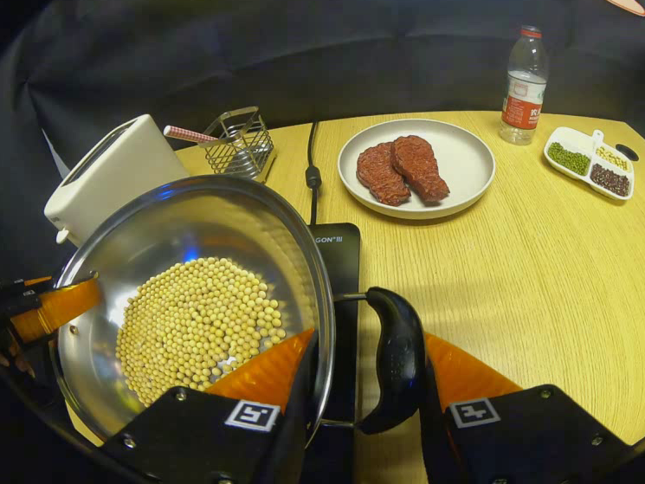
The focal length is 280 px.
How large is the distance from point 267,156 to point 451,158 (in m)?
0.28

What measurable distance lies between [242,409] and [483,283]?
0.25 m

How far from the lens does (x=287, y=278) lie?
0.20 meters

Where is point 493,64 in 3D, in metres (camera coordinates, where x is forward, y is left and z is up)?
(0.332, -0.302, 0.366)

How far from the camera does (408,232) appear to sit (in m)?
0.30

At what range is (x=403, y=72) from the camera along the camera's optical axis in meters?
0.39

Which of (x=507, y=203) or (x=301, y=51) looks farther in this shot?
(x=301, y=51)

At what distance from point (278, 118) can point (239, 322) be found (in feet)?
1.50

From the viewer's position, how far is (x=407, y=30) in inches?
12.46

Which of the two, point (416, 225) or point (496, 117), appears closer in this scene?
point (416, 225)

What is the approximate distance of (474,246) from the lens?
26.4 cm

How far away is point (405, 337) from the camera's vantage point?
0.11 metres

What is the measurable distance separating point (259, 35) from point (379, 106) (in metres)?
0.28

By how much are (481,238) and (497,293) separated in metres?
0.08

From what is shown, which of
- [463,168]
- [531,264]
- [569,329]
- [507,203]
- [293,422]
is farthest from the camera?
[463,168]

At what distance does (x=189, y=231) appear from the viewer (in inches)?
9.53

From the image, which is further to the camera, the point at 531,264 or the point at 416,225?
the point at 416,225

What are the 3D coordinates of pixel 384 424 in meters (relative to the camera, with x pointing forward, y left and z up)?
(0.095, -0.024, -0.093)

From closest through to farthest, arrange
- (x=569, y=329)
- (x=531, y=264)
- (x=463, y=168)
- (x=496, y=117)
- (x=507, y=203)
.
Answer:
(x=569, y=329) < (x=531, y=264) < (x=507, y=203) < (x=463, y=168) < (x=496, y=117)

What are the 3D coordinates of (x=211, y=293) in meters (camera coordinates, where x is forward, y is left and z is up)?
(0.225, 0.097, -0.052)

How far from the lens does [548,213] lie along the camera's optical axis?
254 millimetres

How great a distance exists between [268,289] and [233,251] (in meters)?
0.05

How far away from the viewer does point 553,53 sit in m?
0.26
